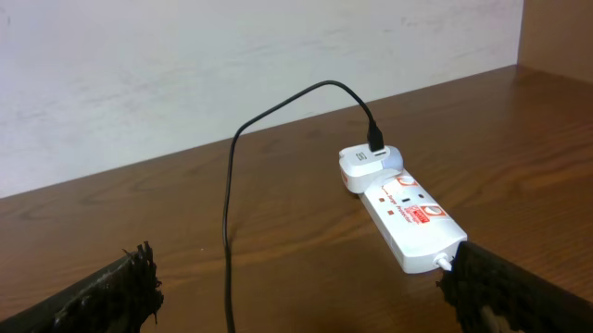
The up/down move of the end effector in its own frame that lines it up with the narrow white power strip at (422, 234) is 101 mm down.
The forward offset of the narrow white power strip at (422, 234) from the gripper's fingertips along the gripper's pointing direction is 153 mm.
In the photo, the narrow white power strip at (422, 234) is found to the right of the gripper.
